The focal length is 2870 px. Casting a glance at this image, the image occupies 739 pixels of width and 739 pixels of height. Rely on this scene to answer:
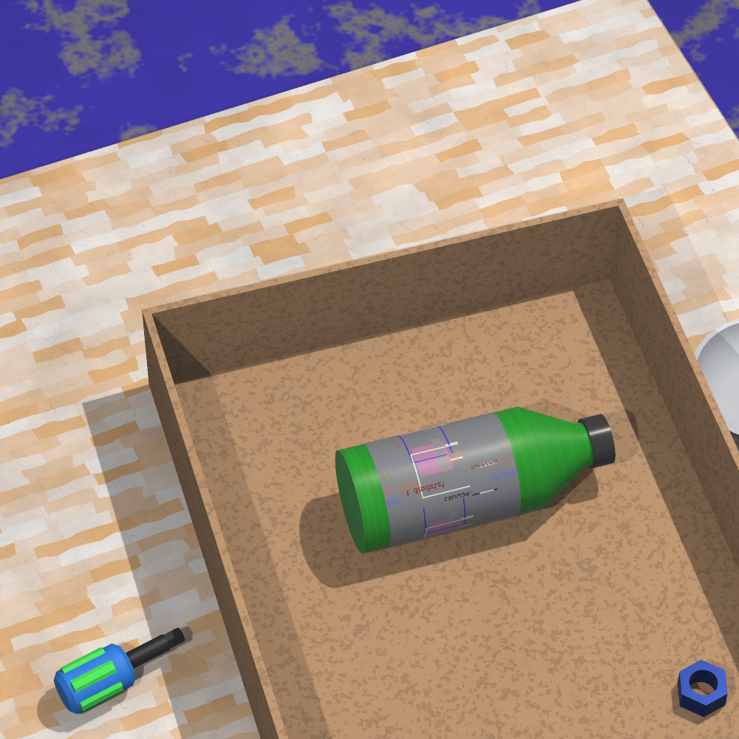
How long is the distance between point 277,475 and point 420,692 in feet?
0.556

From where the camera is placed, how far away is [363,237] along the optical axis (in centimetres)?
181.7

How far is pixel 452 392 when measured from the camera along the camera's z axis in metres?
1.742

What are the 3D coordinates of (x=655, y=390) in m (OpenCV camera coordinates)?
(0.174, 0.013, 1.744)

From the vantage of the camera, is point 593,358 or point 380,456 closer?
point 380,456

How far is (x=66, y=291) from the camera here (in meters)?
1.790

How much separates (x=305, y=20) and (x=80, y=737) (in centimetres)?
128.9

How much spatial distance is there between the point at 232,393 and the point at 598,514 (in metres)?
0.235

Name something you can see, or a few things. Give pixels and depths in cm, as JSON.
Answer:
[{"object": "nut", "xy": [708, 677], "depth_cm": 161.8}, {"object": "screwdriver", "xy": [107, 672], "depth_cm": 159.7}]

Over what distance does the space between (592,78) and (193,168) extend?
272 millimetres

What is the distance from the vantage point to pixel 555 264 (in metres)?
1.765

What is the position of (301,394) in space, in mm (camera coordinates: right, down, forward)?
(-41, 15, 1740)

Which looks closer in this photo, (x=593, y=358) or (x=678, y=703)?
(x=678, y=703)

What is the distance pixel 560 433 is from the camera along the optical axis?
5.452 feet

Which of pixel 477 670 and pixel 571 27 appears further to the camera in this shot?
pixel 571 27

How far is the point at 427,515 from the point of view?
1.639m

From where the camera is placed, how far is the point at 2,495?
1699 mm

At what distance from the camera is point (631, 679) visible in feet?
5.330
